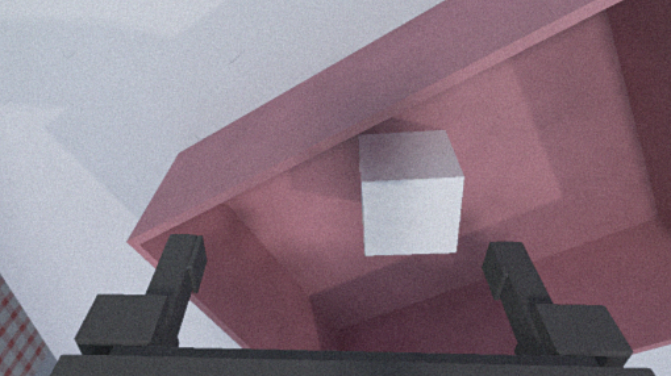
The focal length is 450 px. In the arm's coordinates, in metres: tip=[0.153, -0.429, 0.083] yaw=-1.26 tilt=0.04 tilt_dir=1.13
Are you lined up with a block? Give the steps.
Block: pixel (409, 192)
Where the gripper would land: (344, 136)
Gap right in the image ≈ 0.029 m
Gap up in the image ≈ -0.003 m
Image right, in the arm's axes = (cos(yaw), sin(yaw)) = (cos(-1.26), sin(-1.26)) = (0.306, -0.952)
Image up, in the arm's axes = (-sin(yaw), cos(yaw)) = (0.952, 0.306)
Move = gap right × image right + gap up × image up = 0.029 × (0.306, -0.952) + (-0.003) × (0.952, 0.306) = (0.006, -0.029) m
Target = tip + move = (0.153, -0.429) + (0.006, -0.029) = (0.159, -0.458) m
Length of the move = √(0.006² + (-0.029)²) = 0.030 m
Lined up (within 0.02 m)? 0.030 ≥ 0.02, so no
